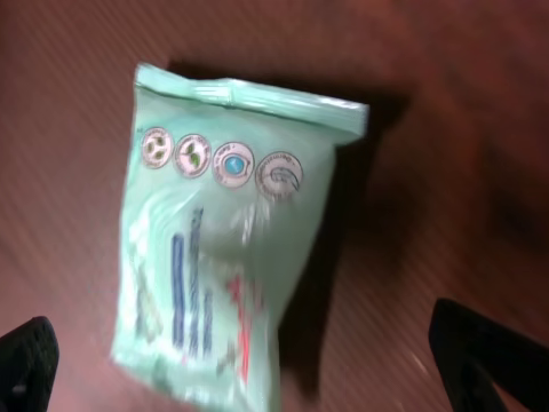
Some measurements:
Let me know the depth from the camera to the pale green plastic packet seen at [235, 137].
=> 0.113 m
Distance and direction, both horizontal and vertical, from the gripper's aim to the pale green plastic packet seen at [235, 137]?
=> right 0.000 m; up 0.043 m
